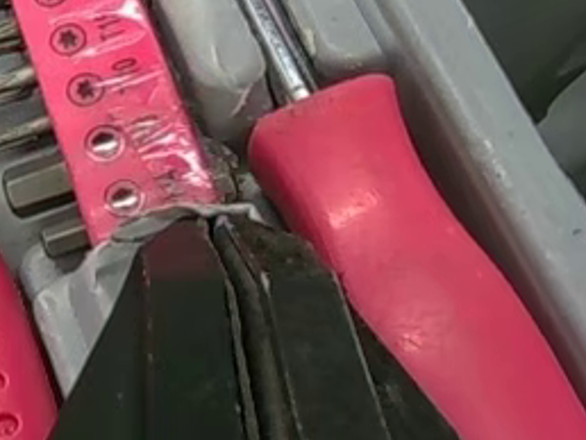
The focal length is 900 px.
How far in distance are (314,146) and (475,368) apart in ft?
0.089

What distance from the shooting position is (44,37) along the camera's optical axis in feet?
0.329

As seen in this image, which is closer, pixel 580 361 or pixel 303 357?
pixel 303 357

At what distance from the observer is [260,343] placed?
73 mm

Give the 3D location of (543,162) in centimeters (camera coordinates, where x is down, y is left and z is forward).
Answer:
(-0.6, -2.5, 9.7)

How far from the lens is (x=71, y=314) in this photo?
0.313 ft

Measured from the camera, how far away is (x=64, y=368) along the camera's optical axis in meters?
0.094

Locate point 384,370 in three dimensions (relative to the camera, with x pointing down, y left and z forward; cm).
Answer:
(1.2, -0.7, 7.4)

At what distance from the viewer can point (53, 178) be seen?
4.00 inches

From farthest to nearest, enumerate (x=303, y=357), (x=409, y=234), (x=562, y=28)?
(x=562, y=28)
(x=409, y=234)
(x=303, y=357)

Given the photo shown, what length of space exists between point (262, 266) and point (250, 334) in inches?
0.40

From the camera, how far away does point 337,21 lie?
0.348ft

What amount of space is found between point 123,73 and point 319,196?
0.086 ft

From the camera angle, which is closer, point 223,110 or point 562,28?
point 223,110

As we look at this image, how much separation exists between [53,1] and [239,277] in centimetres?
4.3

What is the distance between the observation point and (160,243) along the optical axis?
0.089 m

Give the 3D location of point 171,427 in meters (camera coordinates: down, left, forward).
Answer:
(0.015, 0.009, 0.064)

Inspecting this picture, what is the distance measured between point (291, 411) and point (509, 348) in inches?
1.13

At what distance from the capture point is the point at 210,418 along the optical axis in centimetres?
6.5

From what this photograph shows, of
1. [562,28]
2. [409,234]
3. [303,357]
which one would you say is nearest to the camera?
[303,357]

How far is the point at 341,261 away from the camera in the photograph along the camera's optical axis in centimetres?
9.1

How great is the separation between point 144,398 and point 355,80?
0.151 feet
